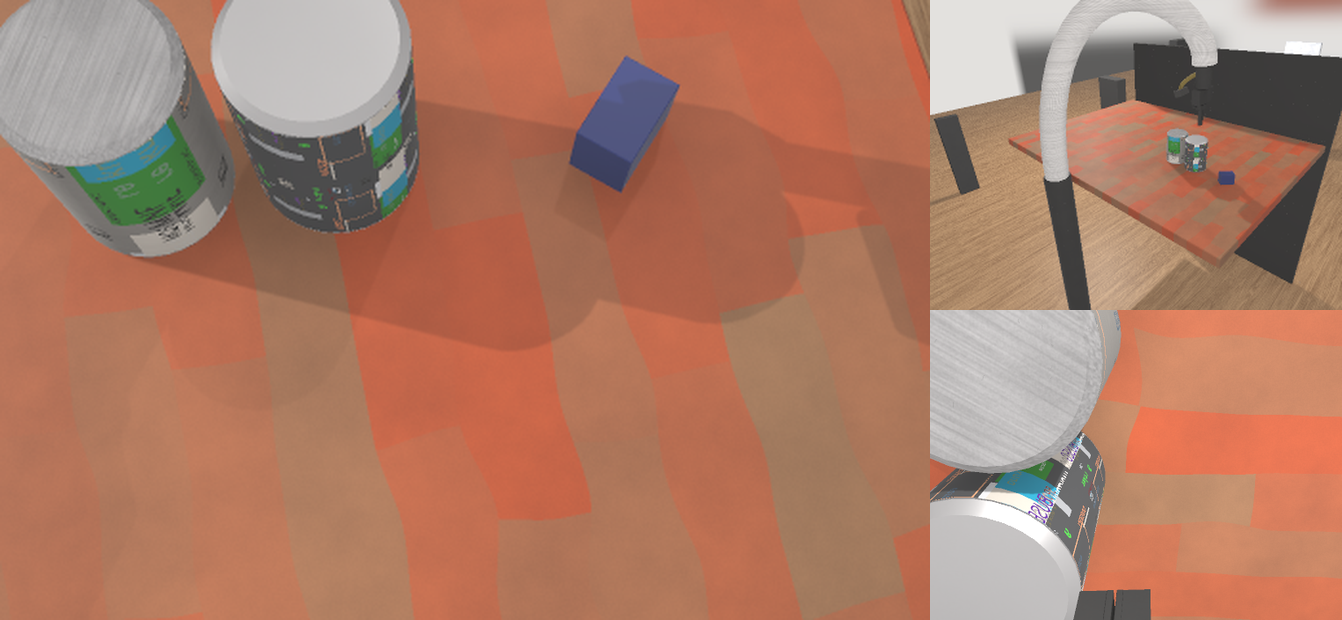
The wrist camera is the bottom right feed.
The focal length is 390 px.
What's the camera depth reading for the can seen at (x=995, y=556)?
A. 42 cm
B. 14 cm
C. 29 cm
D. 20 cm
B
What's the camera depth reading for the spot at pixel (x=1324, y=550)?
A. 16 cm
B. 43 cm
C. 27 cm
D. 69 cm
C
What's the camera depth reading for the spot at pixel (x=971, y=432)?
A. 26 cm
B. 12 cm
B
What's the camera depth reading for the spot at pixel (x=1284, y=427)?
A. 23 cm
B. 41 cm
A
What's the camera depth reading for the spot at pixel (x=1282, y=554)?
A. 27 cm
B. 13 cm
A
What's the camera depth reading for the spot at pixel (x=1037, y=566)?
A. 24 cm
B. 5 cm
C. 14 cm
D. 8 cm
C
